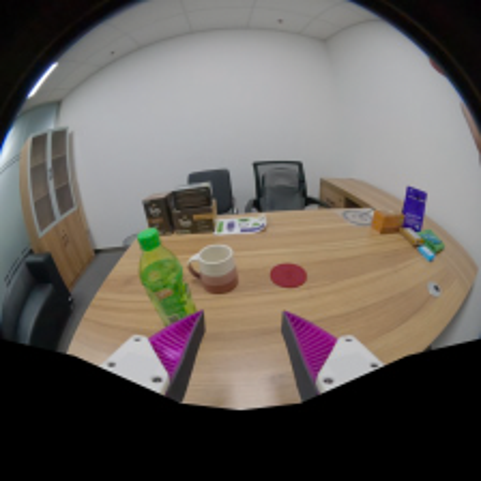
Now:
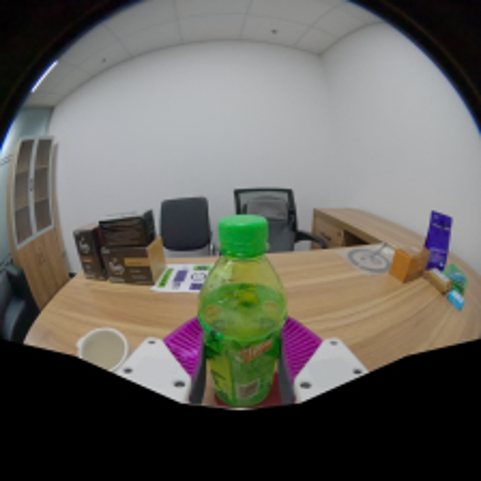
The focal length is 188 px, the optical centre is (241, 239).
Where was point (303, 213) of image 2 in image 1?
[312, 182]
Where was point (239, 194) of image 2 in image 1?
[257, 166]
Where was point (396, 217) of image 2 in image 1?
[390, 189]
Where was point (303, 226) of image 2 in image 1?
[312, 193]
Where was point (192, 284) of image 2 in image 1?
[241, 229]
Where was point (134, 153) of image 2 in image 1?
[156, 133]
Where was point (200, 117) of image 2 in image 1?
[217, 98]
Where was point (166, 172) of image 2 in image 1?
[189, 148]
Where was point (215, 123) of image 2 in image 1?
[231, 104]
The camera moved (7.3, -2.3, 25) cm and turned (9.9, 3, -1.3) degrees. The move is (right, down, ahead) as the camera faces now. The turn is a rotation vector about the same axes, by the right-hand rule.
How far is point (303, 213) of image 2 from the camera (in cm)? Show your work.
In image 1: (312, 182)
Lens distortion: too large to triangulate
Depth ≈ 168.3 cm
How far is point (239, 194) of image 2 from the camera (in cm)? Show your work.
In image 1: (257, 166)
Lens distortion: small
With the camera's turn undone = (257, 166) rotated by (-9.9, -3, 1.3) degrees = (248, 202)
Parallax in x = 248 - 239 = 9 px, too small to triangulate
Depth ≈ 124.7 cm
